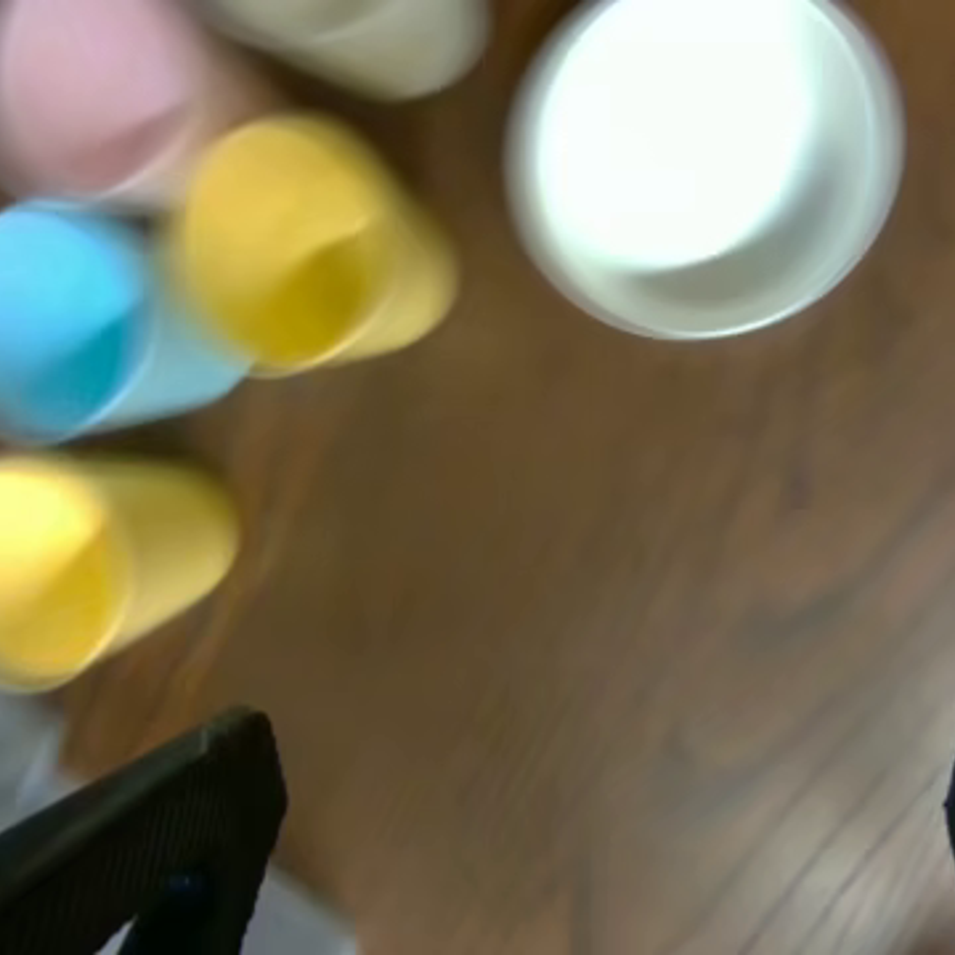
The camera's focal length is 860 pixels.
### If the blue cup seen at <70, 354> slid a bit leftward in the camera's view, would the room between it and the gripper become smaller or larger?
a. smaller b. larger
b

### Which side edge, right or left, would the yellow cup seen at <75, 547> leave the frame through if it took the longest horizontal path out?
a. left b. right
b

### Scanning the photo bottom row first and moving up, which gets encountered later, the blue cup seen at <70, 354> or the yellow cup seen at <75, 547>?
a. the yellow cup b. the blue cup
b

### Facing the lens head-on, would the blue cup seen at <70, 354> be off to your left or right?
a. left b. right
b

